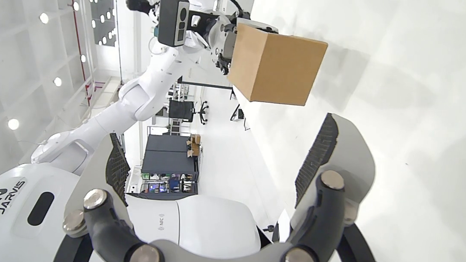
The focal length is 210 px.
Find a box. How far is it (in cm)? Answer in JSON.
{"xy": [272, 68], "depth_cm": 23.8}
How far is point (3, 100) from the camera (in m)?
3.420
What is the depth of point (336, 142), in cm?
8.3
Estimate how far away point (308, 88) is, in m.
0.259
